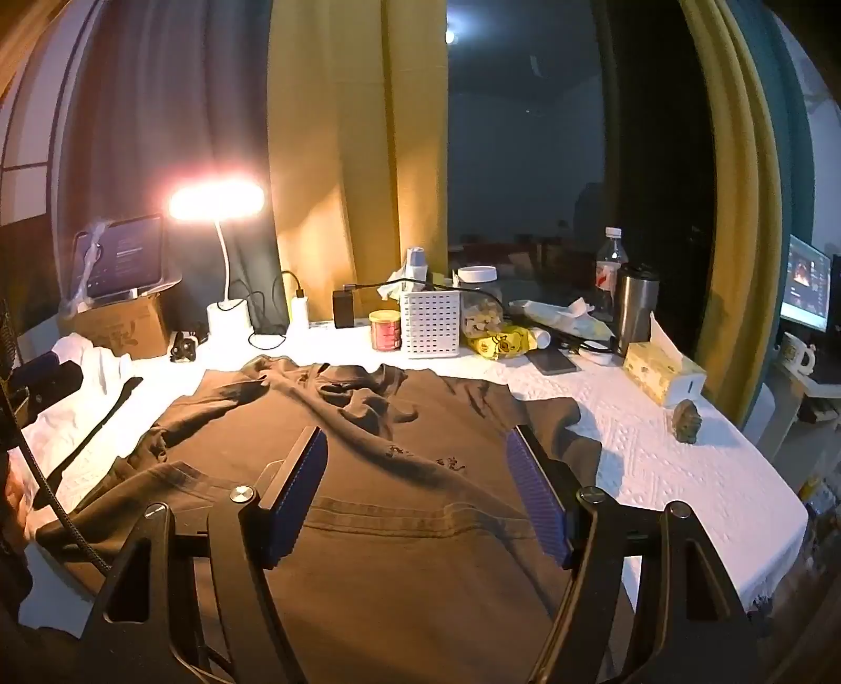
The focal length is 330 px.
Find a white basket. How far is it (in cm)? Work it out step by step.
Location: (430, 324)
Endpoints: (429, 292), (432, 357)
Size in pixels = √((432 − 429)² + (357 − 292)²) = 65 px
Actual size ≈ 10.9 cm
Distance = focal length × actual size / size in pixels = 330 × 10.9 / 65 = 55.3 cm
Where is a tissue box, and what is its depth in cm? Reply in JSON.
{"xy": [670, 381], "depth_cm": 33.9}
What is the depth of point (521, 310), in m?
0.53
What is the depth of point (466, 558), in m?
0.20
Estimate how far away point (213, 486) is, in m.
0.26
